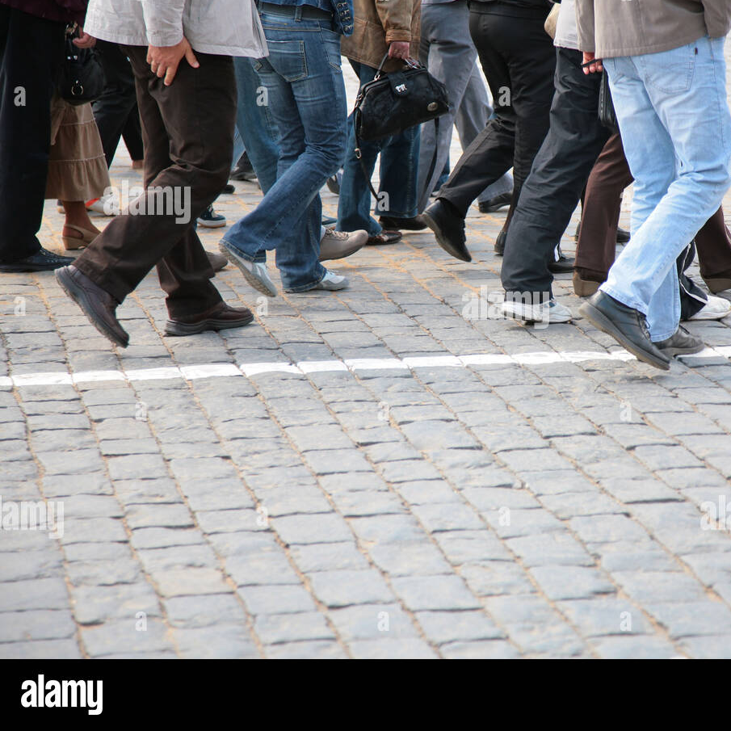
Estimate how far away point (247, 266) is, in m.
10.773
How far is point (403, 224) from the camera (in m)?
14.617
